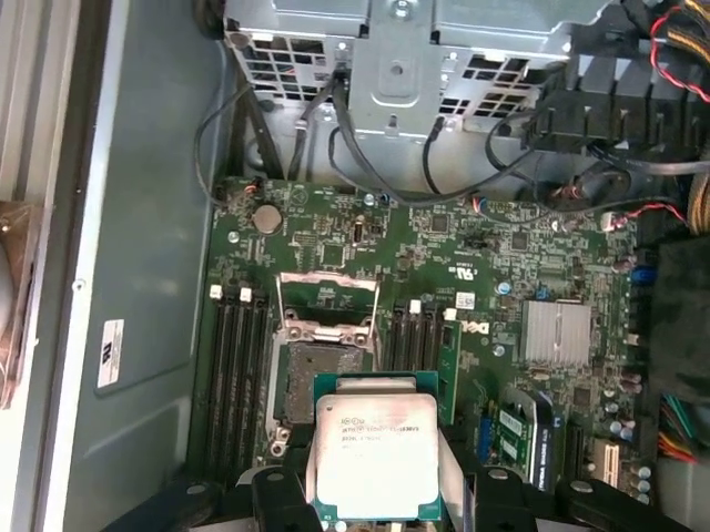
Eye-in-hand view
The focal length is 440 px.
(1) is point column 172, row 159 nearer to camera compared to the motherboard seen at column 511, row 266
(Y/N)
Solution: Y
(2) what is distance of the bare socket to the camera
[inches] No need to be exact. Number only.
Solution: 12
